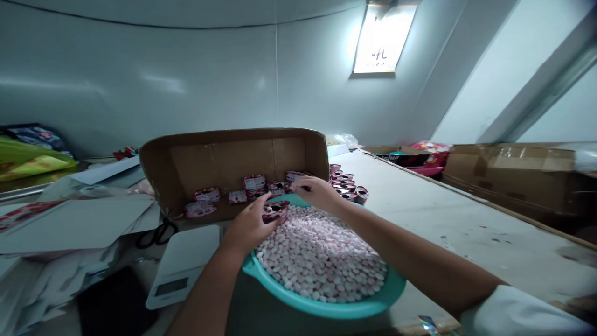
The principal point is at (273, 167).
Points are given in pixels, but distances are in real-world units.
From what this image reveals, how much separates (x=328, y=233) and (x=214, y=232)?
0.289 metres

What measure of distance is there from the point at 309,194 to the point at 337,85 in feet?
3.912

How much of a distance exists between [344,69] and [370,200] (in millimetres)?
1143

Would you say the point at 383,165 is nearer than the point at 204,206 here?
No

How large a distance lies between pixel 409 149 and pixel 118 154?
7.741ft

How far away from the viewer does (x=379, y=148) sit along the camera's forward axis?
56.24 inches

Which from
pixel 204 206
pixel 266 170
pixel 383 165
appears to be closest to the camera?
pixel 204 206

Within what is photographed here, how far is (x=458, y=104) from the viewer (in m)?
1.215

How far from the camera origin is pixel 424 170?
1195 millimetres

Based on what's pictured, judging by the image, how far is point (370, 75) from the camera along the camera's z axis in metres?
1.040

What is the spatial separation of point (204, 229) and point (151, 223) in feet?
0.468

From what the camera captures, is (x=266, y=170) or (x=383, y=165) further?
(x=383, y=165)

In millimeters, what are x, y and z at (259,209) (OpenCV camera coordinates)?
(-28, 113, 296)

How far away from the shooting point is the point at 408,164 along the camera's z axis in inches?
46.41

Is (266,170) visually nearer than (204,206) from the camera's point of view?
No

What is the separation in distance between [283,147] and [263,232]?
1.406 feet

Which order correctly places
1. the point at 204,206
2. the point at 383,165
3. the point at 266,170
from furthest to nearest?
the point at 383,165
the point at 266,170
the point at 204,206

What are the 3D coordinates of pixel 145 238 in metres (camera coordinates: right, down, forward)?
(-0.371, 0.276, 0.424)

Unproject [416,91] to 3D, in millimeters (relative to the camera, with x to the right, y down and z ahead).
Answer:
(1123, -781, 1150)

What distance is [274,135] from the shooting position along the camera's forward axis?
596 mm

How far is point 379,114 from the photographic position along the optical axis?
122.8cm

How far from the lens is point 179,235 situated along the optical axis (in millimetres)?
391

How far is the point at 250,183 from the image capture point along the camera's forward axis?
0.595 meters
